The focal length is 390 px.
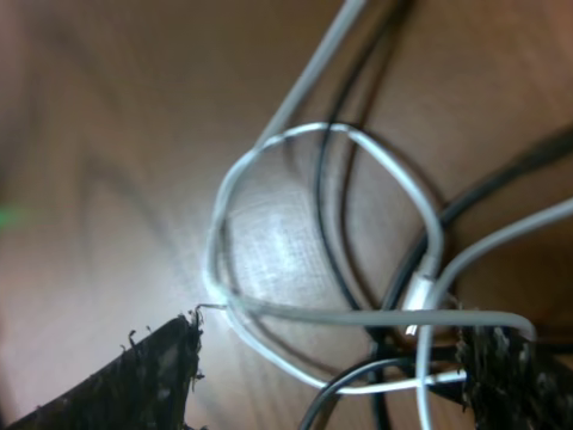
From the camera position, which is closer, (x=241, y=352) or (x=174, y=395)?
(x=174, y=395)

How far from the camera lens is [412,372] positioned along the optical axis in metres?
0.153

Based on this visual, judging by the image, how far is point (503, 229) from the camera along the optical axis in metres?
0.133

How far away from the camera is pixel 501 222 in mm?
133

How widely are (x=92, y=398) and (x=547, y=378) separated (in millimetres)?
77

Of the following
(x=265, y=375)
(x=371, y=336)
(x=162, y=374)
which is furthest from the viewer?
(x=265, y=375)

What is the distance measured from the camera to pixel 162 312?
0.686 feet

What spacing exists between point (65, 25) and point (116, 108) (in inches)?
2.28

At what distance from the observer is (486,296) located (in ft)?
0.453

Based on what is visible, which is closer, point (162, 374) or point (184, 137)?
point (162, 374)

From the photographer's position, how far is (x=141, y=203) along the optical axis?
0.208m

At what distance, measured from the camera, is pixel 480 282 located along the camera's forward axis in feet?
0.454

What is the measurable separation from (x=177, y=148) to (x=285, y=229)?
0.069 m

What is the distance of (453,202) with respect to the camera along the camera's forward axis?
14.0 cm

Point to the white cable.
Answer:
(299, 133)

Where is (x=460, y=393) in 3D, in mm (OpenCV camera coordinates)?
(67, 69, 144)

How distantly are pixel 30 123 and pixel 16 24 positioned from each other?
0.057 metres

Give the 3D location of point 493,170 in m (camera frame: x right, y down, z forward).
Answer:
(0.074, -0.016, 0.133)
